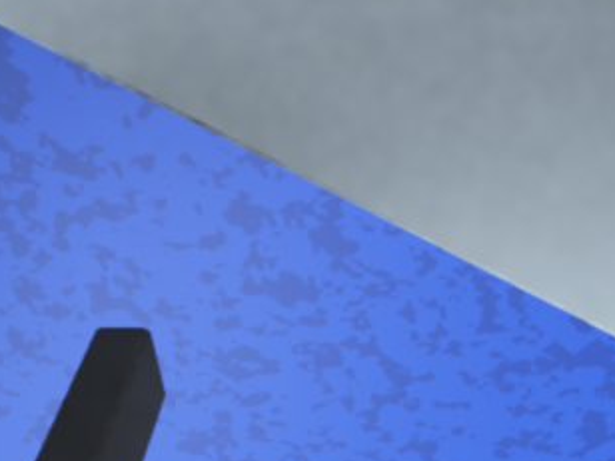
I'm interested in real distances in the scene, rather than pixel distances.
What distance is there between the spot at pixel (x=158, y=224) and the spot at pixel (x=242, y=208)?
1.5 cm
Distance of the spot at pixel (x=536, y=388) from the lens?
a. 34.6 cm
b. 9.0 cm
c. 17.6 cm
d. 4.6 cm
c
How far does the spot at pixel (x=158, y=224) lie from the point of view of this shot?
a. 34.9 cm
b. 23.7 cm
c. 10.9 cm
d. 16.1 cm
d
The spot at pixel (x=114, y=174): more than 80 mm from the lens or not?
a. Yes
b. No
a
